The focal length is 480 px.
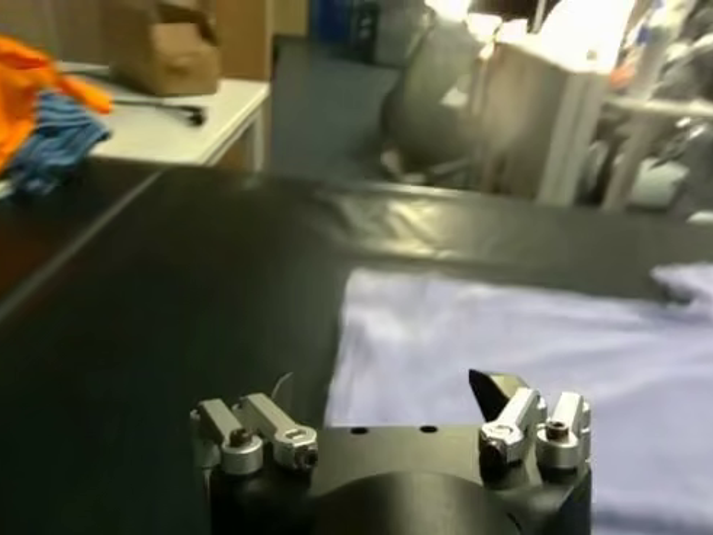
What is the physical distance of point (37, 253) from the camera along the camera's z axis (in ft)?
1.523

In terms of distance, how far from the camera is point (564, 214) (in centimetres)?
63.8

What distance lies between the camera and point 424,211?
2.007ft

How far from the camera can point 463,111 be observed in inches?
104.09

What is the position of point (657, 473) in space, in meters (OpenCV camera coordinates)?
(0.194, 0.133, 0.301)

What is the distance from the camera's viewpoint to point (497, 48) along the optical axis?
1.851m

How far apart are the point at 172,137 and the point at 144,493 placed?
2.101 ft

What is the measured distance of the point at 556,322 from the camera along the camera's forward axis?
0.436 m

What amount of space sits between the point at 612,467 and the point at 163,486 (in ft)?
0.917

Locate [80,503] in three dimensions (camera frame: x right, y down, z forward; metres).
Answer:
(-0.153, 0.131, 0.264)

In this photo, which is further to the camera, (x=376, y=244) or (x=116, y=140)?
(x=116, y=140)

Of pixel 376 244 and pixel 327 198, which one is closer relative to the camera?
pixel 376 244

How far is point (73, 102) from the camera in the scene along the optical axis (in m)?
0.633

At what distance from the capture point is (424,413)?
335 mm

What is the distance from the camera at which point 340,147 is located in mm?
3354

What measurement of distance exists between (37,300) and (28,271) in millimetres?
50

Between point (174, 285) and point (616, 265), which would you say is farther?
point (616, 265)

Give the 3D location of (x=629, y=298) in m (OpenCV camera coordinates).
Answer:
(0.280, 0.032, 0.482)

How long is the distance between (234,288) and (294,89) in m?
4.591

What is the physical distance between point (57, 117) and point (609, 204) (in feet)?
5.366

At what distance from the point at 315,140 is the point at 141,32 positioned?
251.4cm

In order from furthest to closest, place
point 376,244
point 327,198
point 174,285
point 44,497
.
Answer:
1. point 327,198
2. point 376,244
3. point 174,285
4. point 44,497

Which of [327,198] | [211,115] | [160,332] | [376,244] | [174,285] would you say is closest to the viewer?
[160,332]
